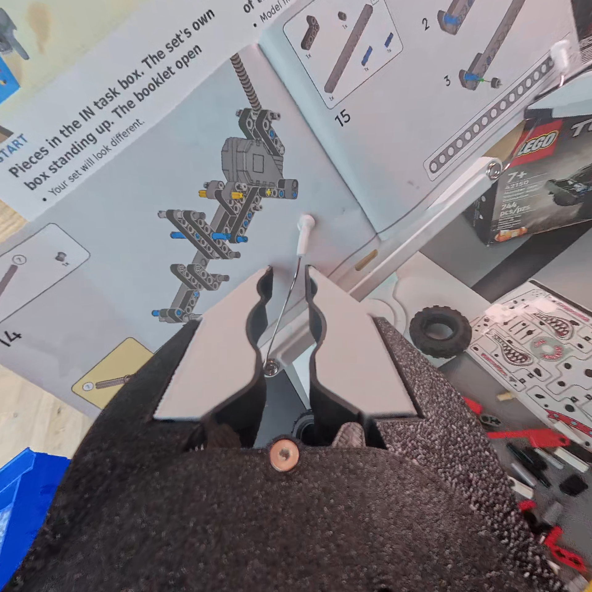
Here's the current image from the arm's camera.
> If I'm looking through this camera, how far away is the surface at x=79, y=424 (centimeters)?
152.7 centimeters.
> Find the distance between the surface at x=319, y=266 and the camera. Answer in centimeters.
15.7 centimeters.
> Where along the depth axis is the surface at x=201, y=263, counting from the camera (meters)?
0.140 meters.
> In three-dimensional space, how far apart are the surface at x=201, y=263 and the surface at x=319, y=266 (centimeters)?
7.1 centimeters.
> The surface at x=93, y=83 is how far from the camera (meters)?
0.111 meters.
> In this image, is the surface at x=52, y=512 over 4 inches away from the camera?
No.
